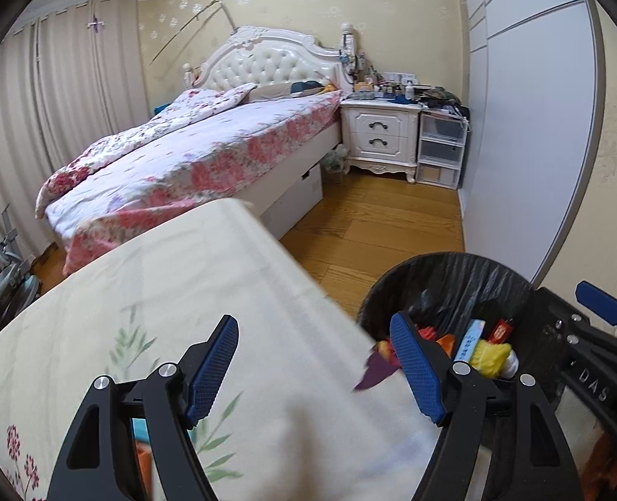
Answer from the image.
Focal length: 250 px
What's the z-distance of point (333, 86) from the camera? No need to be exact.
169 centimeters
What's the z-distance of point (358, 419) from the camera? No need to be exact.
12 centimeters
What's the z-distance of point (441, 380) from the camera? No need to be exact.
7 centimeters
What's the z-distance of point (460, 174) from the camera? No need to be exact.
152 centimeters
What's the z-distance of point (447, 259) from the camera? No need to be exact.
32 centimeters
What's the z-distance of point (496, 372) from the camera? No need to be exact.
21 centimeters
